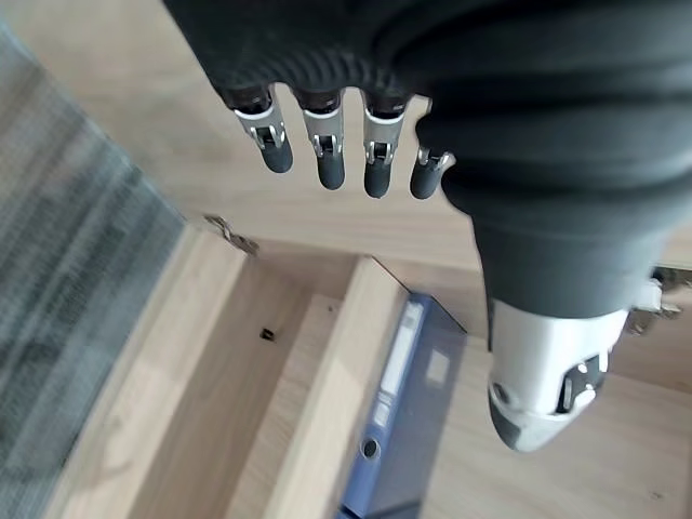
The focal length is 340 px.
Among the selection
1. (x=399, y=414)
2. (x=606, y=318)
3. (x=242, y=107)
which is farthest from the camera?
(x=399, y=414)

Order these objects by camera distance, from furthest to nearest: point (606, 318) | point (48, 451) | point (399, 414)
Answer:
point (48, 451), point (399, 414), point (606, 318)

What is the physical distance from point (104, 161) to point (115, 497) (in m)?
0.561

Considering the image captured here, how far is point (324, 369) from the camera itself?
1.276ft

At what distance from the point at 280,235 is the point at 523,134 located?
1.465 ft

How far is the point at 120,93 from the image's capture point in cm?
39.6

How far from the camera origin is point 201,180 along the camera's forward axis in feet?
1.526

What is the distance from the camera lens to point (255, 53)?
74 mm

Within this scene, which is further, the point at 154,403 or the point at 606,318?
the point at 154,403

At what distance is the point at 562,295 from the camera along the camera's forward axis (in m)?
0.062

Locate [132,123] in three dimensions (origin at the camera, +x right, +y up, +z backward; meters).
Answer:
(-0.285, 0.197, -0.439)

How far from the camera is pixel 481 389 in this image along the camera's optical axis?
0.597 m

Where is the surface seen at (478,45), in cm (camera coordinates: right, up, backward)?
(1.7, 3.1, -4.6)

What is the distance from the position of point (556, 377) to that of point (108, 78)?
0.510 metres

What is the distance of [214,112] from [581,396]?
37.2cm

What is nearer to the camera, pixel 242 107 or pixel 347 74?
pixel 347 74

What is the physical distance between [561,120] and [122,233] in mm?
675

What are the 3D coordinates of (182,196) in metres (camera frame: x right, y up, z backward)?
(-0.273, 0.129, -0.543)

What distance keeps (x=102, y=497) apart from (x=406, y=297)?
60.3cm

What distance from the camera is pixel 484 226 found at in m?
0.063

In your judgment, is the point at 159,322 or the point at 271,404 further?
the point at 271,404

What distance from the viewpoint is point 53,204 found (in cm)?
49.7

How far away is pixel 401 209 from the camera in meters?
0.311
